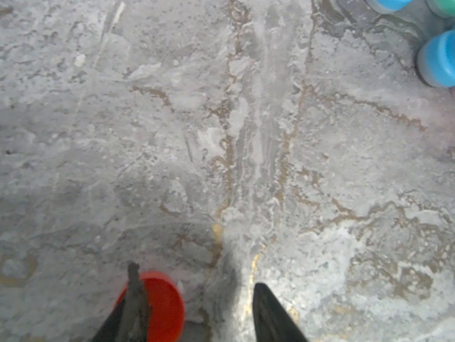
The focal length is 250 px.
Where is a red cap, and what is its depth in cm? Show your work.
Pixel: (163, 313)
Opposite edges: (150, 315), (184, 313)
Size in pixels = √((184 - 150)² + (315 - 313)²) = 34 px
Real size ≈ 1.3 cm
Distance from the camera = focal length × real size / size in pixels = 250 × 1.3 / 34 = 9.6 cm
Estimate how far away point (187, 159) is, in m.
0.106
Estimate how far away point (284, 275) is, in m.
0.109
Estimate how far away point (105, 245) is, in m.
0.097
